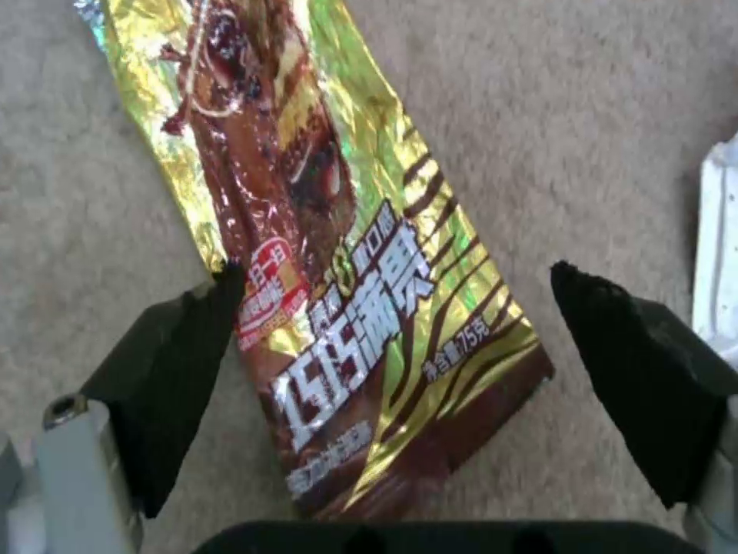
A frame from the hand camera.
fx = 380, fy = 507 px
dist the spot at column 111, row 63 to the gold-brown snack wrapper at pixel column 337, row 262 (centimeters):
8.5
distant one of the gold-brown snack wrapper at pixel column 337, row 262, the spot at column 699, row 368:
gold-brown snack wrapper at pixel column 337, row 262
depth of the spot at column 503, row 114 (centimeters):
14.6
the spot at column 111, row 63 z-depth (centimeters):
11.6
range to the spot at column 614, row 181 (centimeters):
15.2
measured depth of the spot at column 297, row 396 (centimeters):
11.5
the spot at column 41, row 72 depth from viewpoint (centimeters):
11.4
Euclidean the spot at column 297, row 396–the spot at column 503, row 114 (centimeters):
11.1
